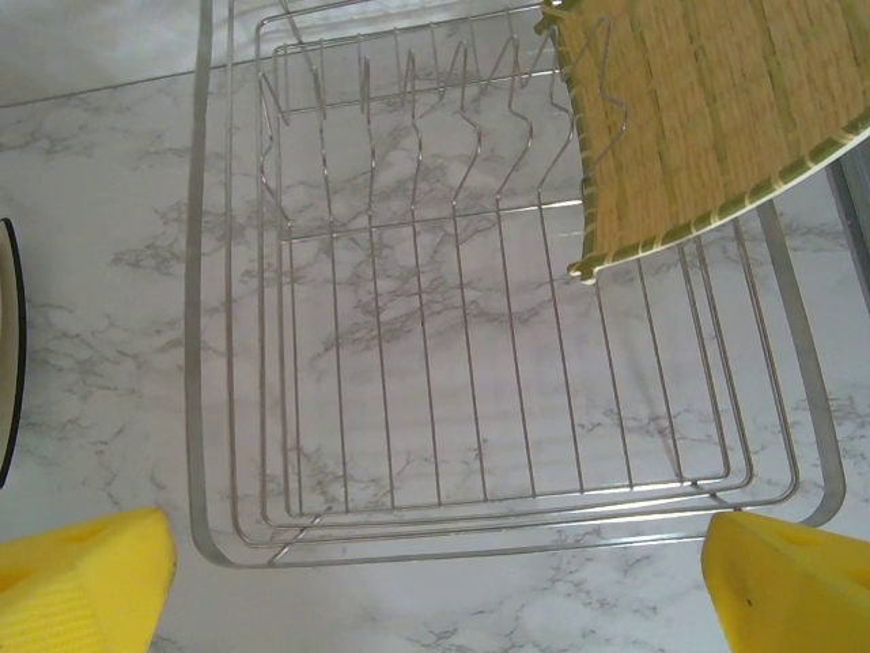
Panning which way, left or right, would carry the woven yellow plate located at x=744, y=94 out of view before it ever reaches the centre?
left
Which half of the photo would you search to find the woven yellow plate located at x=744, y=94, right or left?
right
